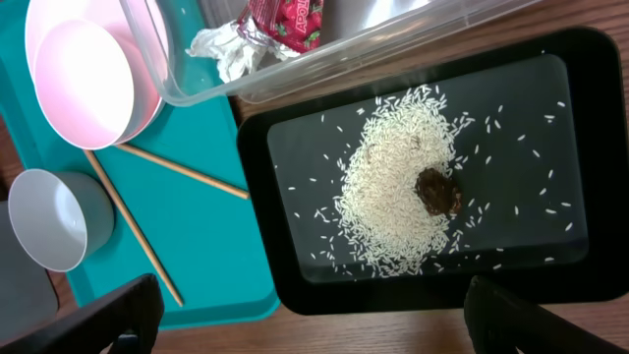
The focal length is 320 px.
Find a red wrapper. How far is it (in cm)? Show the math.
Pixel: (287, 19)
Edge pixels: (257, 26), (320, 26)
Size in the image = 320 - 257 = 63 px
Physical size: about 4.5 cm
Depth = focal length * physical size / size in the image = 320 * 4.5 / 63 = 22.9 cm
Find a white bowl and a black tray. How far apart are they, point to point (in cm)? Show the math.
White bowl: pixel (60, 205), depth: about 39.8 cm
Black tray: pixel (580, 59), depth: about 21.9 cm
Difference across the image: about 51.7 cm
Depth difference = 39.8 - 21.9 = 17.9 cm
Distance = sqrt(difference across the image^2 + depth difference^2) = sqrt(51.7^2 + 17.9^2) = 54.7 cm
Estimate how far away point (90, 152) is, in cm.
37.4
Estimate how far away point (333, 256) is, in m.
0.314
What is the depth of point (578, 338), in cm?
5.9
